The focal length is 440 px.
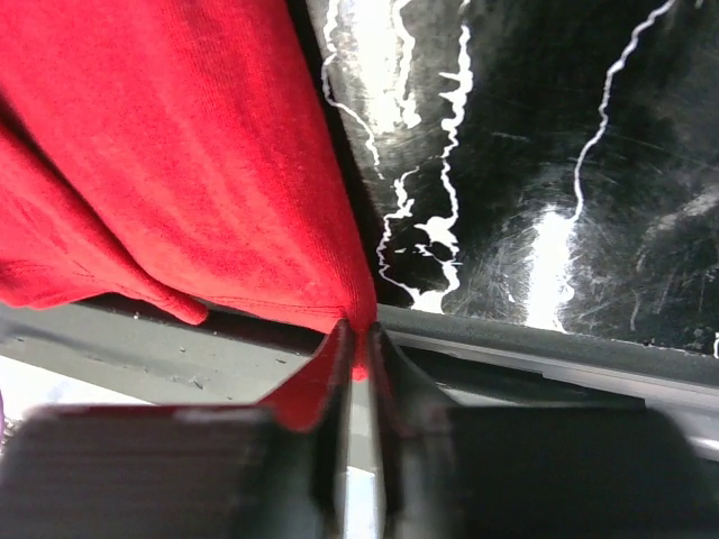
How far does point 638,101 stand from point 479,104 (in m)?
0.03

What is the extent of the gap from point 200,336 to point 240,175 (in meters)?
0.13

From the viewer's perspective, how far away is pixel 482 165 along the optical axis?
9.3 centimetres

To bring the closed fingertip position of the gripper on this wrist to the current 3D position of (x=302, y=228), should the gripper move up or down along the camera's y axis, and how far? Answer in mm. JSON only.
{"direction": "up", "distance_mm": 31}

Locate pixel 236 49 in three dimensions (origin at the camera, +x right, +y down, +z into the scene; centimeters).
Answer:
(-2.4, -4.3, 8.4)

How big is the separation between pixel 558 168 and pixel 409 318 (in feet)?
0.24

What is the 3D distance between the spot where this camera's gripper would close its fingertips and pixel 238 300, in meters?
0.05

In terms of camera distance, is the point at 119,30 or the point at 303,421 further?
the point at 119,30

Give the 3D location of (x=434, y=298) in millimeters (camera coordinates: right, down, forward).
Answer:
(21, 7, 131)

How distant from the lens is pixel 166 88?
95 millimetres

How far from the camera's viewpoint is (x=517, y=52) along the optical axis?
0.246 ft

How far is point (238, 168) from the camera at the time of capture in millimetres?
104

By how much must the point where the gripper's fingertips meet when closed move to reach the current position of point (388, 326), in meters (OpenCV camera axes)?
(0.010, -0.001, 0.005)

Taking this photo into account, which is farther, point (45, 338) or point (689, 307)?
point (45, 338)

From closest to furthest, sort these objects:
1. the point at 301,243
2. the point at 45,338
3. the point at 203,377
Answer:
the point at 301,243 < the point at 203,377 < the point at 45,338

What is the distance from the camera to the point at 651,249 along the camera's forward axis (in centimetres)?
9.4

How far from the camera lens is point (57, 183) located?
14.3cm

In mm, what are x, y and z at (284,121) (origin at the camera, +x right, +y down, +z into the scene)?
(-17, -32, 93)

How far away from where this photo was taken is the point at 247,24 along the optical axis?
3.18 inches

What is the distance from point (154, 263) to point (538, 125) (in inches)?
5.24

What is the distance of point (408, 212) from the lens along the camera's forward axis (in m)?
0.11

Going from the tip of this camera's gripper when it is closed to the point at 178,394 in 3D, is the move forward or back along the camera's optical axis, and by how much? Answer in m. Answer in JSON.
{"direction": "forward", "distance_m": 0.139}

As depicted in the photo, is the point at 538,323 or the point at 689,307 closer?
the point at 689,307

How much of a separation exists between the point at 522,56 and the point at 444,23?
1.5cm

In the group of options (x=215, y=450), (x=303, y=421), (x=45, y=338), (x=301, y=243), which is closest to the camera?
(x=215, y=450)

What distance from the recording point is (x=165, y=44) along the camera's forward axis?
0.282 feet

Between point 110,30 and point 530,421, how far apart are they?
0.11 metres
